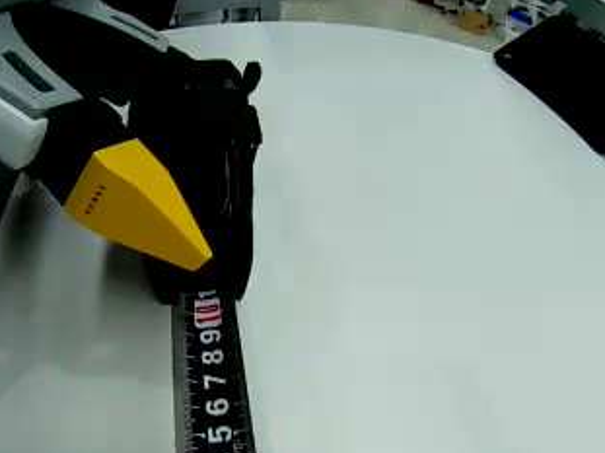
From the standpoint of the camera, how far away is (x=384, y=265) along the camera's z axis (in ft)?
0.641

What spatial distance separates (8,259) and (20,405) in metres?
0.088

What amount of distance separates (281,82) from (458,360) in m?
0.249

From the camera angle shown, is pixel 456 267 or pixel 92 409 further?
pixel 456 267

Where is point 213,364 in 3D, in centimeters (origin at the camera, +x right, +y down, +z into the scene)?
(-3.0, 4.7, 13.2)

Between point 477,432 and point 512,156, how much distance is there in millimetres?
231

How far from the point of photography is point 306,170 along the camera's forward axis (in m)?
0.240

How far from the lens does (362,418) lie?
141mm

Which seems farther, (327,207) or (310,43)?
(310,43)

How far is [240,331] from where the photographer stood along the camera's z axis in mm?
161

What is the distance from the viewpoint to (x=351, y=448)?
13.2 centimetres

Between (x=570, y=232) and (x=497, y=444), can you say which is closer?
(x=497, y=444)

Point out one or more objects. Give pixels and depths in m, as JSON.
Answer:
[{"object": "blade", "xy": [214, 403], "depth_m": 0.118}]

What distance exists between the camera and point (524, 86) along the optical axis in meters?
0.444

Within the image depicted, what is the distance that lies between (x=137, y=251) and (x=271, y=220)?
0.068 m

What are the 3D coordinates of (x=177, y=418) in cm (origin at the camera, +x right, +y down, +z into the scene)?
(-4.5, 6.9, 13.2)

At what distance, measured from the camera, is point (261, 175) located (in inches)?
9.14

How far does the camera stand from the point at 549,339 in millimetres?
181
